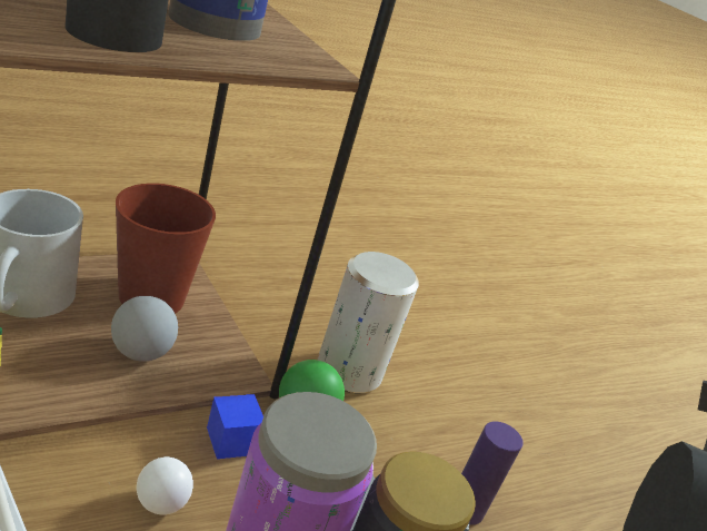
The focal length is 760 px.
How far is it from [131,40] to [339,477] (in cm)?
28.7

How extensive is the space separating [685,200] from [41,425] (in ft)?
4.089

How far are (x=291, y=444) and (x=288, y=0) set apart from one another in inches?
66.32

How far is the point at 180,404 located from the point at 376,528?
0.743 ft

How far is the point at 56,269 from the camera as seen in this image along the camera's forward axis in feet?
2.154

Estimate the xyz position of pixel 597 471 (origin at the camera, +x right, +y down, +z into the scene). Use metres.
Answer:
(0.228, 0.193, 0.721)

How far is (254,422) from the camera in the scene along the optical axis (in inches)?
23.62

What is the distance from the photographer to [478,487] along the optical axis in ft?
1.964

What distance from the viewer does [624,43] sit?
8.804 feet

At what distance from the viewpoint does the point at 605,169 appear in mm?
1472

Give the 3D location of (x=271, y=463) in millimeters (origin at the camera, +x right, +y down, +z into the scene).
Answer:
(-47, 114, 437)

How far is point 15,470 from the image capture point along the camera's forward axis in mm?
542

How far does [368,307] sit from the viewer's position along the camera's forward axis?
66.3 centimetres

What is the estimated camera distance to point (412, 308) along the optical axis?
0.870 metres

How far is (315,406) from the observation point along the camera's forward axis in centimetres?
47.3

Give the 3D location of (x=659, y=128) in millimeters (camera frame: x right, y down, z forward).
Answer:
(730, -326, 1841)
